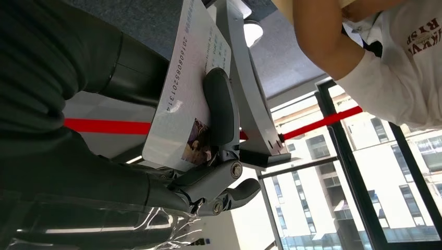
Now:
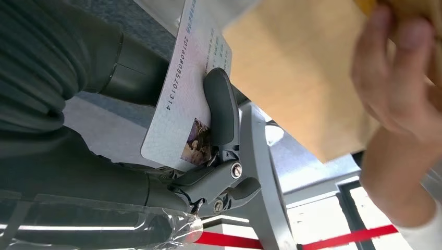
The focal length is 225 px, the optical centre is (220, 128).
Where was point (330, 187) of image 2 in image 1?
[310, 88]
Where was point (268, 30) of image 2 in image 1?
out of view
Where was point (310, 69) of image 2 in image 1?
out of view
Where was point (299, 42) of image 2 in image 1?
out of view
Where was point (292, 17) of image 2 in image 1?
out of view
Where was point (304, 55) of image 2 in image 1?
out of view
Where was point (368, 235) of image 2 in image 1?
[339, 116]
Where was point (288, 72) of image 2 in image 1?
out of view
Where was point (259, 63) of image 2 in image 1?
out of view
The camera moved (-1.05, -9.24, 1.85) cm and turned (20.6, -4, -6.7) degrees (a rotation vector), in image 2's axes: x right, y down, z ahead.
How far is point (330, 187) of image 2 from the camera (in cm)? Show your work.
Same point in image 1: (310, 88)
Lens distortion: small
With the camera's turn undone = (310, 88) rotated by (-20.6, 4, 6.7) degrees = (329, 182)
Parallax in y = 182 - 187 = -5 px, too small to triangulate
Depth by eye ≈ 322.5 cm
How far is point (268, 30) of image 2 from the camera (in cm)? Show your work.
Same point in image 1: out of view, so can't triangulate
Depth by eye ≈ 24.5 cm
